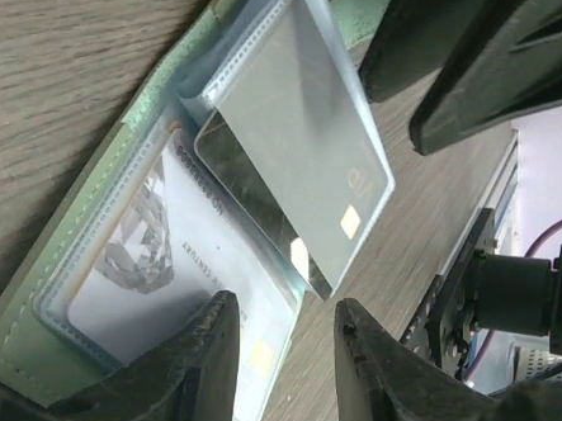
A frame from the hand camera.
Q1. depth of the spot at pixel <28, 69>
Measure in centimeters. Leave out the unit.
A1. 10.7

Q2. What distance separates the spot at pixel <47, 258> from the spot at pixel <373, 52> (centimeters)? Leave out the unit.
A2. 11.6

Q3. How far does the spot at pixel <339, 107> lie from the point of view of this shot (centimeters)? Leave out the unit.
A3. 17.8

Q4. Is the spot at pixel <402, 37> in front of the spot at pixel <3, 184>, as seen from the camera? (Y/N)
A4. N

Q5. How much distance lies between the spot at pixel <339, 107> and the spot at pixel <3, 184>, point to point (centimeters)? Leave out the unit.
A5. 10.7

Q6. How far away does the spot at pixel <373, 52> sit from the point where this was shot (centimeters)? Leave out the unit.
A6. 17.3

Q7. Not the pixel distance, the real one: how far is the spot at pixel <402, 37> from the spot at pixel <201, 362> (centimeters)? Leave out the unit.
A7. 12.3

